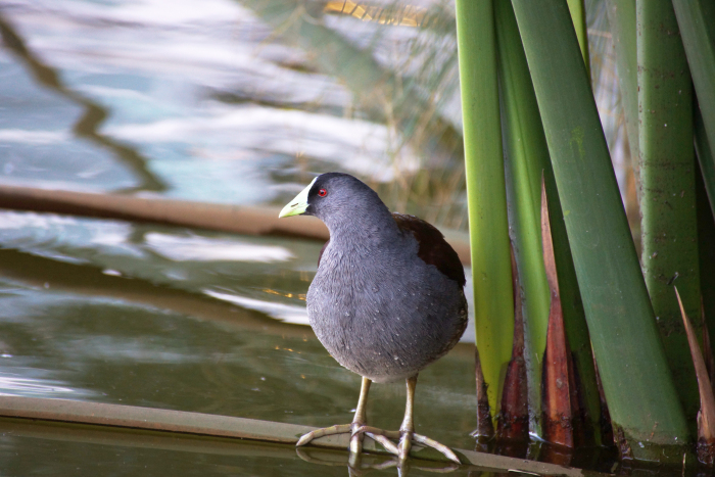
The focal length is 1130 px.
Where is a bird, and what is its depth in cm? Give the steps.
Position in the image: (381, 299)
Opposite edges: (356, 179), (406, 459)
Size in pixels = √((406 - 356)² + (459 - 179)²) = 284 px
True size ≈ 19.0 cm
Distance = focal length × true size / size in pixels = 1130 × 19.0 / 284 = 75.6 cm
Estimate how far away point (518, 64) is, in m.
0.75
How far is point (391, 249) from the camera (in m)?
0.75
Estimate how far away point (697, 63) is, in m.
0.70
